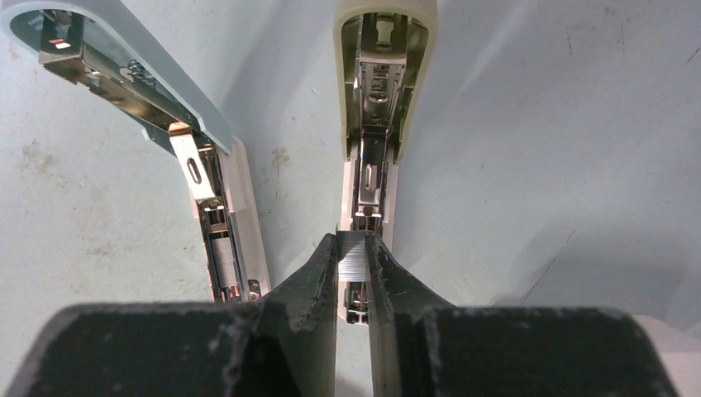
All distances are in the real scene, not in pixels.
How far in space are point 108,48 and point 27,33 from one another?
0.019m

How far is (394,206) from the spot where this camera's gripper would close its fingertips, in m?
0.055

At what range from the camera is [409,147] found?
0.202 metres

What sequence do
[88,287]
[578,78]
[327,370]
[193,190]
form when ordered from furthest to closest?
[88,287], [578,78], [193,190], [327,370]

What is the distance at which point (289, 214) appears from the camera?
0.209 m

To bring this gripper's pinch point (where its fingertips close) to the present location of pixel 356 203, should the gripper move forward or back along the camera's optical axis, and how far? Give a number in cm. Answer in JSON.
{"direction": "forward", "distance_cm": 2.6}

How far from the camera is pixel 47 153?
0.211 meters

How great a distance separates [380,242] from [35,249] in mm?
224

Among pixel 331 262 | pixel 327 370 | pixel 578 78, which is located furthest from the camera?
pixel 578 78

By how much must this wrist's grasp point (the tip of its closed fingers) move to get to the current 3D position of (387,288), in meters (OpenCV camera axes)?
(0.009, 0.004, -0.061)

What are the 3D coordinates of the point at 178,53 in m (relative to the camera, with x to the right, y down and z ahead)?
(-0.100, -0.084, 0.203)

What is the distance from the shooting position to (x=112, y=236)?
0.214 meters

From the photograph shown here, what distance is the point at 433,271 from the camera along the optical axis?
0.684 ft

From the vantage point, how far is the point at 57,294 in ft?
0.719

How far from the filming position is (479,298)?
0.685 ft

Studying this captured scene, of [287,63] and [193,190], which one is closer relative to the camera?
[193,190]

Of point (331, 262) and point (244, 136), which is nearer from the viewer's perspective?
point (331, 262)

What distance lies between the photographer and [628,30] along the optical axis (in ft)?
0.632

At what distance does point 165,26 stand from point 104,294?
0.544ft

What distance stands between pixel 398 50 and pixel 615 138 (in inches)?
6.61

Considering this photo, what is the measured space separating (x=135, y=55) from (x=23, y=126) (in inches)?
6.30

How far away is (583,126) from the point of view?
0.649 feet

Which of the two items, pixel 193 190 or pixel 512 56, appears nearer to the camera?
pixel 193 190

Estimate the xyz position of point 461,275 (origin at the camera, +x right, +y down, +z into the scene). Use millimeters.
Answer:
(63, 45, 208)

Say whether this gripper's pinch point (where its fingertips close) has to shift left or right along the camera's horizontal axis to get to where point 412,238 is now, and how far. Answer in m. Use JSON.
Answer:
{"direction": "right", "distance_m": 0.035}

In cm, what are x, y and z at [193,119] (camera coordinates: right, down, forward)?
(-7.2, -3.6, 15.9)

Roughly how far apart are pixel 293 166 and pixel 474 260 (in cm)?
11.8
